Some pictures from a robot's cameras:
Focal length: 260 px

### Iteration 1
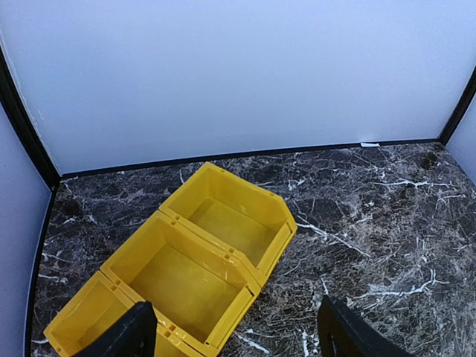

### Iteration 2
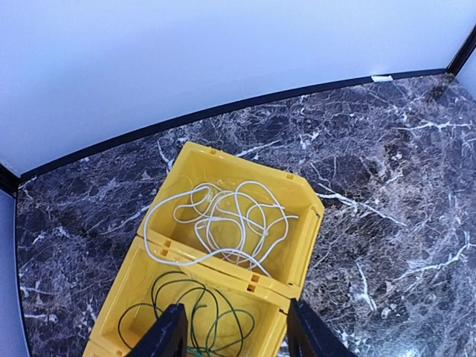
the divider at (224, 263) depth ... 22.6 cm
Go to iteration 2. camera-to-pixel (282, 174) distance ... 26.9 cm
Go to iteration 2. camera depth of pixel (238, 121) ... 40.1 cm
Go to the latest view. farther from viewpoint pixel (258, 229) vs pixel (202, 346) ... pixel (258, 229)
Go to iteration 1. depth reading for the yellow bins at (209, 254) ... 32.3 cm
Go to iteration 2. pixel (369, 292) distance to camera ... 27.9 cm
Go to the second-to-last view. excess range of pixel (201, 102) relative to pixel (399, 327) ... 17.1 cm
